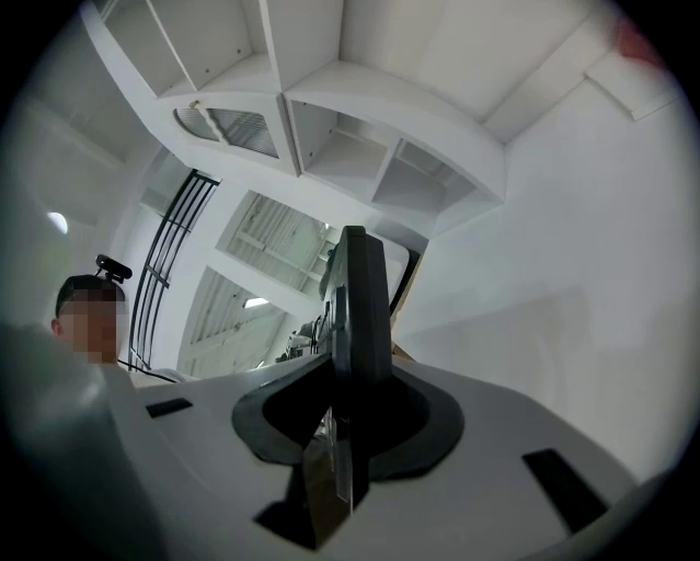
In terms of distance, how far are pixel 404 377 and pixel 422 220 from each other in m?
0.551

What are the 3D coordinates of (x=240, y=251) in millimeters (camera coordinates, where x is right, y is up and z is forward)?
(-1846, 487, 2490)

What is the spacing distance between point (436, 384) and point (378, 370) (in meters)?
0.029

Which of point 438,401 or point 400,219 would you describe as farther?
point 400,219

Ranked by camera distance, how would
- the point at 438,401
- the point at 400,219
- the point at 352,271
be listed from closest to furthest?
the point at 438,401
the point at 352,271
the point at 400,219

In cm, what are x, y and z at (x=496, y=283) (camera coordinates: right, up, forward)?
(23.7, -0.5, 21.7)

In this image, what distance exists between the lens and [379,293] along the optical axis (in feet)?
0.299

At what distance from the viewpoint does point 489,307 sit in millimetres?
213

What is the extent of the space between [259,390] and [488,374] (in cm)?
26.4

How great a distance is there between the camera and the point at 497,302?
20.0cm

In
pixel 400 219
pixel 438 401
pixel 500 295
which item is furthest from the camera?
pixel 400 219

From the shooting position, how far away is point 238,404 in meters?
0.049

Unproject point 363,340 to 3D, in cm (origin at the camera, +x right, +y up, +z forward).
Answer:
(0.7, -3.0, 8.0)

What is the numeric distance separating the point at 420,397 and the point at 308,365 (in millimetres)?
59

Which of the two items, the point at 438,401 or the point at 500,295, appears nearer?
the point at 438,401

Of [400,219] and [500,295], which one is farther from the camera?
[400,219]

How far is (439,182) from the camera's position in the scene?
18.86 inches

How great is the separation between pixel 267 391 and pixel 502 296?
0.975ft

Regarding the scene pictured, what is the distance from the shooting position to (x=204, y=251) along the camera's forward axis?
5.151 feet

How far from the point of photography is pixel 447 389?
2.42 inches

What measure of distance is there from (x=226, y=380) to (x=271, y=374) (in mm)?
23

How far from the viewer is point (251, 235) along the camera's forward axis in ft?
8.502

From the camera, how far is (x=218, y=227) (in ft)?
4.611
